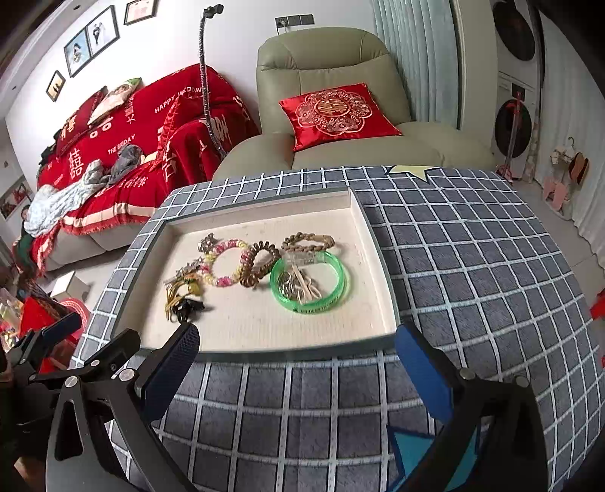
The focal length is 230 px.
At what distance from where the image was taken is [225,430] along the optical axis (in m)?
0.150

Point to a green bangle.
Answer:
(333, 273)

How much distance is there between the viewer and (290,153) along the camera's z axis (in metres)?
0.770

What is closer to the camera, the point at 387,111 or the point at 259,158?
the point at 259,158

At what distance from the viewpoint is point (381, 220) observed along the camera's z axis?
29.4cm

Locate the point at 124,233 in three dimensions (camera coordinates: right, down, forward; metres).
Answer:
(-0.950, -0.138, 1.033)

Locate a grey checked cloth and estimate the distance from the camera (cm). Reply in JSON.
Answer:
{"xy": [472, 265], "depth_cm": 21.8}

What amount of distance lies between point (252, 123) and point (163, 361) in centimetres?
162.8

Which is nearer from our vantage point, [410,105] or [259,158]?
[259,158]

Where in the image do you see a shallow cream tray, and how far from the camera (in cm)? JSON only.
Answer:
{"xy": [382, 265], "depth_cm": 20.5}

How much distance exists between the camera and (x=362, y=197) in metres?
0.336

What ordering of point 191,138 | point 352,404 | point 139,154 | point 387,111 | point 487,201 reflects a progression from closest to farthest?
point 352,404, point 487,201, point 191,138, point 387,111, point 139,154

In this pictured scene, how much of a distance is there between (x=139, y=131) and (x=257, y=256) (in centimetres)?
160.8

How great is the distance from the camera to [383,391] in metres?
0.155

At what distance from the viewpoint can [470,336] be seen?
16.5 centimetres

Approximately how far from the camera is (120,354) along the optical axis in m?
0.115

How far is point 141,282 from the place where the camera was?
26.0cm

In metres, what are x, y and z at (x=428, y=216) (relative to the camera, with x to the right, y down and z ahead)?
(0.186, -0.059, 0.287)

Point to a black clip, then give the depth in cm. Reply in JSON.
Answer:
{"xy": [185, 309], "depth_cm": 22.5}

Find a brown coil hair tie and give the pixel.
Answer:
(257, 265)

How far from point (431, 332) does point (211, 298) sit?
22.9cm

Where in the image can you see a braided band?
(308,240)

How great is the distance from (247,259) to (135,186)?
103.5cm
